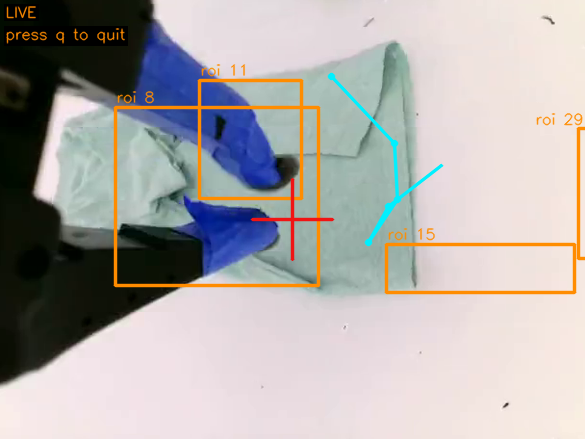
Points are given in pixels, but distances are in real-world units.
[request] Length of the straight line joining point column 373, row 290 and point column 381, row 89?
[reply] 12.6 centimeters
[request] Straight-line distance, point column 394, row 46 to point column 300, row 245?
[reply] 14.2 centimeters
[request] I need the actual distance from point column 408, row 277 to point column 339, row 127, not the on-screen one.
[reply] 10.6 centimeters
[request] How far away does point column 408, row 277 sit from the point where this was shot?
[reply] 25.7 centimeters
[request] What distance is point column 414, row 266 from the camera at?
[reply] 25.9 centimeters
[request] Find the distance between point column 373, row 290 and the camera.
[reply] 26.7 centimeters
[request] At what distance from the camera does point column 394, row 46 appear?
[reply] 27.7 centimeters
